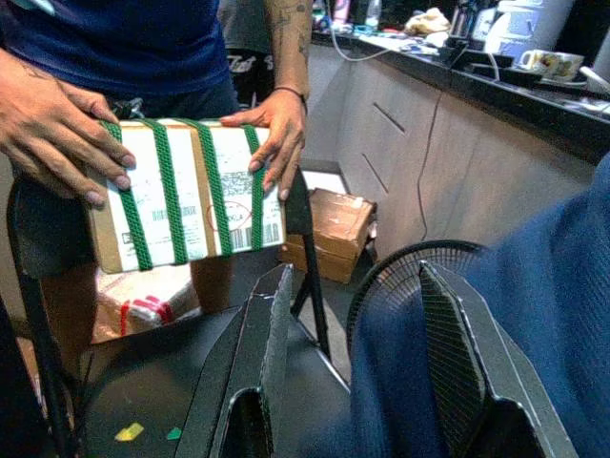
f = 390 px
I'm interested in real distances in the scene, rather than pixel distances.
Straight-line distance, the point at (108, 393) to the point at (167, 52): 489 mm.
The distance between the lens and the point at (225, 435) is 63 mm.
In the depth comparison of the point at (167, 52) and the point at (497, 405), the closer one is the point at (497, 405).
